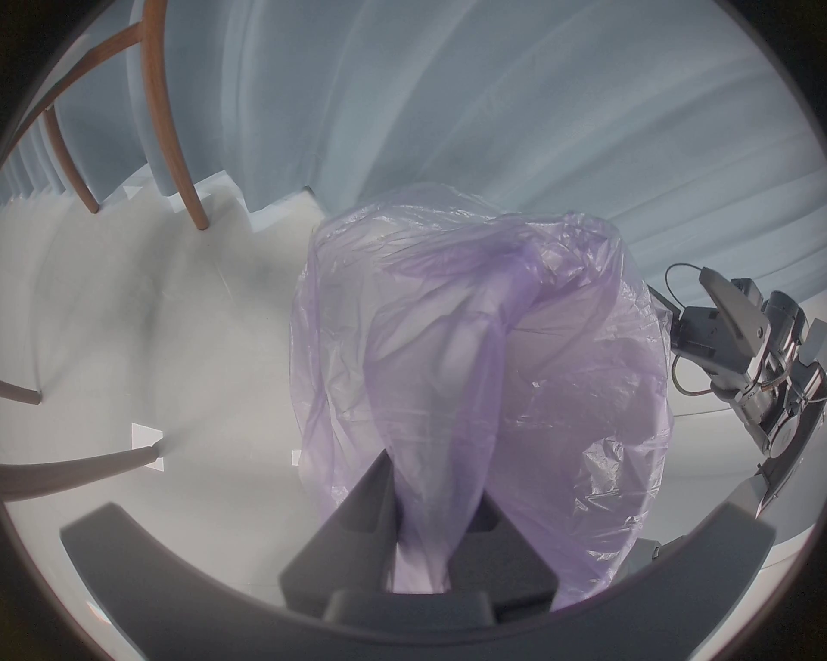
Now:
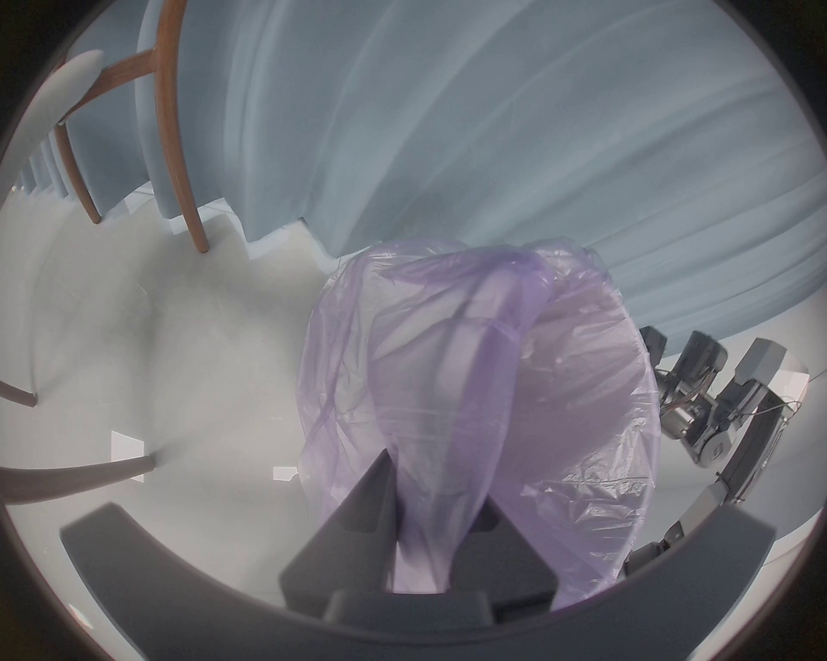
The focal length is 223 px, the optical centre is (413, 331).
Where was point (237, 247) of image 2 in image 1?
[240, 221]
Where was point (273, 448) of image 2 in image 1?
[282, 433]
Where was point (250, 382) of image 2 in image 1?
[256, 363]
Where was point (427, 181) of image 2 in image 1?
[444, 139]
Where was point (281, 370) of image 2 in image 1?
[289, 349]
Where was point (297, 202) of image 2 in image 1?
[301, 169]
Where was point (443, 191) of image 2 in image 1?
[462, 150]
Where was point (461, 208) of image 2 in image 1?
[483, 166]
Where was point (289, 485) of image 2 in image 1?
[300, 472]
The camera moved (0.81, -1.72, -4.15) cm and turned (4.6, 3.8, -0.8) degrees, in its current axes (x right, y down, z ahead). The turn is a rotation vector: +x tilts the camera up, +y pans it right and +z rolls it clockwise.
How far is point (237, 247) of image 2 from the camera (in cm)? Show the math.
In image 1: (240, 221)
Lens distortion: too large to triangulate
Estimated depth ≈ 39.5 cm
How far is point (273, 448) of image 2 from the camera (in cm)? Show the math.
In image 1: (282, 433)
Lens distortion: too large to triangulate
Estimated depth ≈ 34.5 cm
